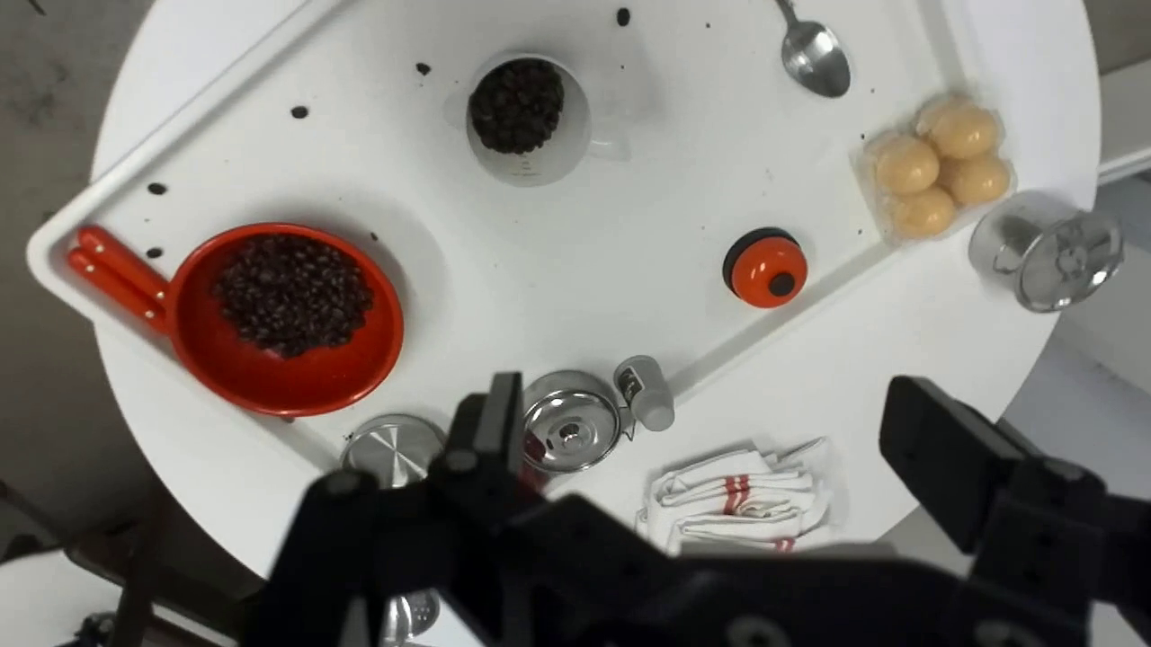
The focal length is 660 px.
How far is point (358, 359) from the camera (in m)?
0.58
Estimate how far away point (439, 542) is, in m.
0.11
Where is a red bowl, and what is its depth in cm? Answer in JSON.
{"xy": [309, 385], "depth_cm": 58.2}
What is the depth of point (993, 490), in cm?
12.2
